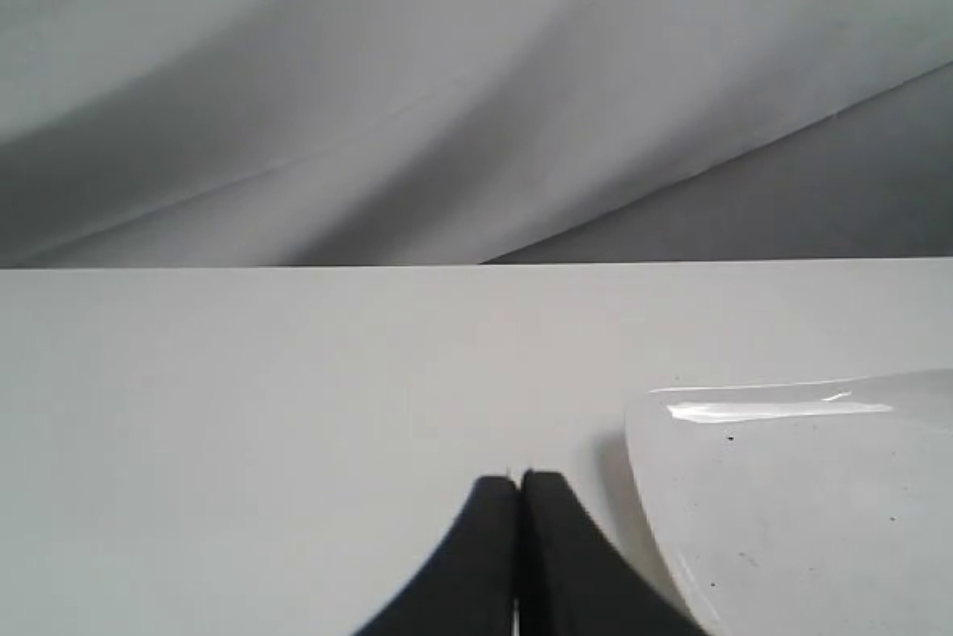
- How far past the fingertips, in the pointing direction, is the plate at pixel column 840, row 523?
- Approx. 22.5 cm.
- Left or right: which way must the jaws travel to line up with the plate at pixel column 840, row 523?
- Right.
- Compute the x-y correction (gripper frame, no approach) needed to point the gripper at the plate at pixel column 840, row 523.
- Right 15.4 cm, down 13.7 cm.
